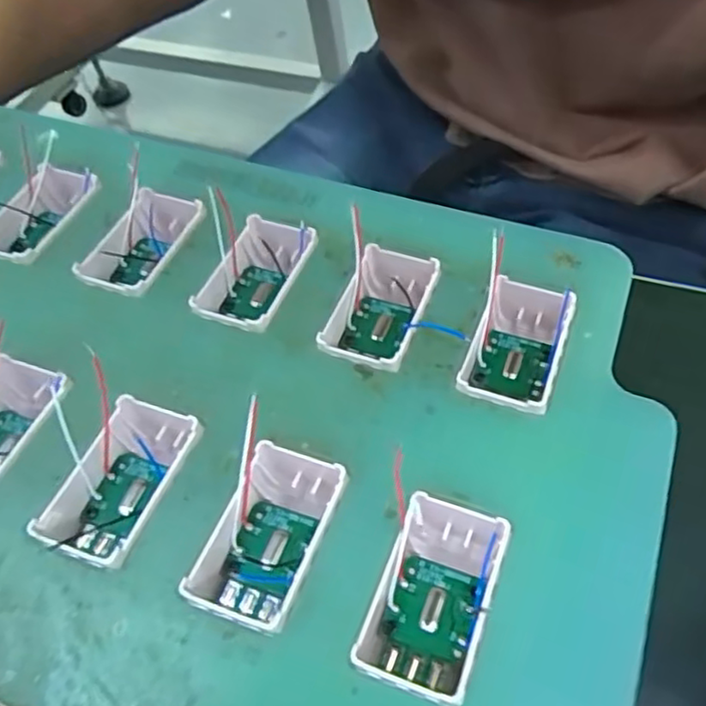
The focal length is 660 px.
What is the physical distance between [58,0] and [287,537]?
235 mm

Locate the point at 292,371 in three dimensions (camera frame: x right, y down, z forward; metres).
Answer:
(-0.012, 0.004, 0.144)

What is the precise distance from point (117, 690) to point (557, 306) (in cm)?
11.4

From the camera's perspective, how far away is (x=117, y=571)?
12.3 cm

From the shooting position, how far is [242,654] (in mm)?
113

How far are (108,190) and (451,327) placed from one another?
9.9 centimetres

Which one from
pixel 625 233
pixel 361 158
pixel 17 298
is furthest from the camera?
pixel 361 158

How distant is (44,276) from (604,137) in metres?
0.284

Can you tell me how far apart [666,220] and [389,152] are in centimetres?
17.1

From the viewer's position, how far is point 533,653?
106 millimetres

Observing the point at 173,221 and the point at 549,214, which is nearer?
the point at 173,221

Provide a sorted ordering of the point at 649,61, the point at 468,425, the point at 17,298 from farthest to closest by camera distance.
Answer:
the point at 649,61
the point at 17,298
the point at 468,425

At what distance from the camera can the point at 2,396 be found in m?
0.155

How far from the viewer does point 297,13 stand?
5.533 ft

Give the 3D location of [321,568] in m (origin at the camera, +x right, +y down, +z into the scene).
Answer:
(-0.005, 0.038, 0.119)

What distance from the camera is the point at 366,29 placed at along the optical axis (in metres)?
1.149

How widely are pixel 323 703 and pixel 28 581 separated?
5.7cm

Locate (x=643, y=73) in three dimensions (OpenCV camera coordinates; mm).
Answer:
(128, -123, 274)

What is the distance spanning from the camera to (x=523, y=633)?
0.108m

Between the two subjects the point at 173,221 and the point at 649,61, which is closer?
the point at 173,221

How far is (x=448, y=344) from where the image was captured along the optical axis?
0.141 m

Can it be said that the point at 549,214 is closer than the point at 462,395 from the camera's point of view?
No

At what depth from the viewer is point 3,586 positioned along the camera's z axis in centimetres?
12.4
